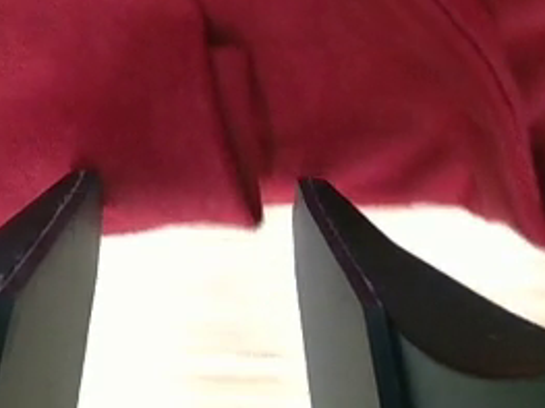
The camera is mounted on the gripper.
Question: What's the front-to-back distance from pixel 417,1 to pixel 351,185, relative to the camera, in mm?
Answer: 39 millimeters.

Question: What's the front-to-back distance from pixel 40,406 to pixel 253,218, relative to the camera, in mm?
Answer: 59 millimeters.

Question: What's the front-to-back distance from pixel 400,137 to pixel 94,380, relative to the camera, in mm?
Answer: 119 millimeters.

